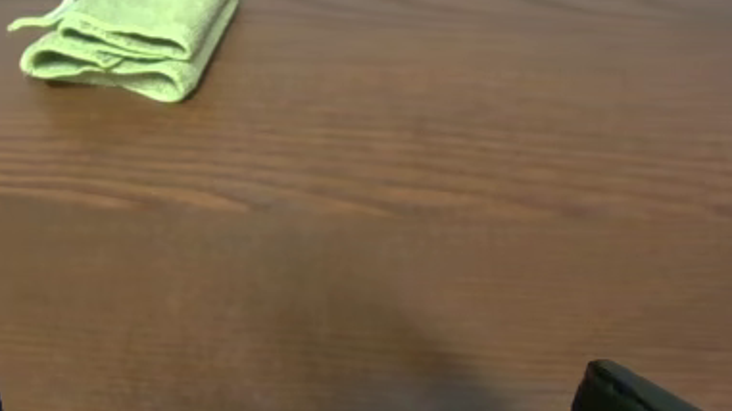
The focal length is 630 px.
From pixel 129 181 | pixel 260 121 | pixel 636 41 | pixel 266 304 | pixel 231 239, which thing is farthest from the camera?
pixel 636 41

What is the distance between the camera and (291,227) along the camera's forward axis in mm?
316

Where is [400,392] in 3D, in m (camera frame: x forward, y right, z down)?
(0.258, 0.013, 0.074)

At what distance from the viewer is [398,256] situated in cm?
30.9

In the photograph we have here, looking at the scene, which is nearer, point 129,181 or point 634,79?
point 129,181

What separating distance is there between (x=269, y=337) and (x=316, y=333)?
2.0 centimetres

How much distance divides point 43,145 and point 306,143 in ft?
0.514

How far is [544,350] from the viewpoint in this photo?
0.913ft

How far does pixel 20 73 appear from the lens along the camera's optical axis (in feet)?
1.304

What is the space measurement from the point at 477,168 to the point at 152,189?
18.0 centimetres

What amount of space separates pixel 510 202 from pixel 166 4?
0.832 ft

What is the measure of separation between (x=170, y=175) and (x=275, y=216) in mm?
67

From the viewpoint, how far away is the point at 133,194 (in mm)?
323

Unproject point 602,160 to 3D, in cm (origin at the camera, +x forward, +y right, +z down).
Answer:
(37.2, 13.1, -2.6)

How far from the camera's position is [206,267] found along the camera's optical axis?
0.963 feet

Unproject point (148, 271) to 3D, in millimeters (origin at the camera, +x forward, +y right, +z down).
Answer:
(288, -104, 32)

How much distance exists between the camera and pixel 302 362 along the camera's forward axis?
263 mm

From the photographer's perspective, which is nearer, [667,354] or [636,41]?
[667,354]

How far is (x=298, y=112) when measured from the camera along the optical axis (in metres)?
0.385

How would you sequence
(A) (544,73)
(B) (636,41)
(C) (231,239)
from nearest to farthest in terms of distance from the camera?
1. (C) (231,239)
2. (A) (544,73)
3. (B) (636,41)

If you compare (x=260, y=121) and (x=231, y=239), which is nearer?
(x=231, y=239)

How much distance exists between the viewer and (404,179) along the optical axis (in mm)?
348

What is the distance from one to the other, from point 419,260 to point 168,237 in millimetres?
124
